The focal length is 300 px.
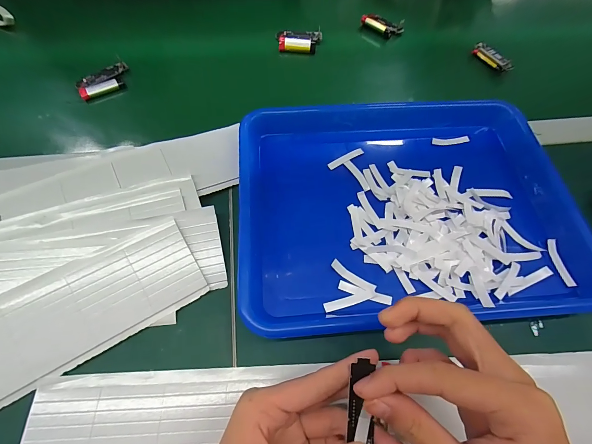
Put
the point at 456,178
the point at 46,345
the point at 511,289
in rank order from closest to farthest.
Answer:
1. the point at 46,345
2. the point at 511,289
3. the point at 456,178

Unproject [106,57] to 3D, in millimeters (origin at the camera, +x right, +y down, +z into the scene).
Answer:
(-542, -472, 857)

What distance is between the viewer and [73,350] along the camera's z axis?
0.799 ft

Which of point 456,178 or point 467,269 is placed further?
point 456,178

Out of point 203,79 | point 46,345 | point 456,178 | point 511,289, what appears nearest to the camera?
point 46,345

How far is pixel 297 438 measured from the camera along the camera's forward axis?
20.3 cm

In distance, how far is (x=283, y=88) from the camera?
1.062m

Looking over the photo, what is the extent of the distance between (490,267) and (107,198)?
37.2cm

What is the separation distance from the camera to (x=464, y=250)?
0.936 feet

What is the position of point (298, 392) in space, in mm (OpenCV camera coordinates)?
(2, 108, 191)

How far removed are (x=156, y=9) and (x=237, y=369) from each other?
39.20 inches

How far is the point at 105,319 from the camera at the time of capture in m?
0.252

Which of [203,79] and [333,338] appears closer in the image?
[333,338]

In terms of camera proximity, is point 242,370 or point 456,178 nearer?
point 242,370

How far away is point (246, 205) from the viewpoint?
28.9 centimetres

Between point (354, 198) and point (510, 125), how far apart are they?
213 mm

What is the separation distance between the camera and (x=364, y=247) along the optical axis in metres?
0.291

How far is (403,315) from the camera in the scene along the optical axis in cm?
19.0

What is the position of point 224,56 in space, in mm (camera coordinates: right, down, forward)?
(-232, -541, 980)

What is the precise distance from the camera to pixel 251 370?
0.813 ft

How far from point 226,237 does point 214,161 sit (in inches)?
3.45

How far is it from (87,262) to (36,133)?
1.024 m

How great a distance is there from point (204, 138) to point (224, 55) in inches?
31.27
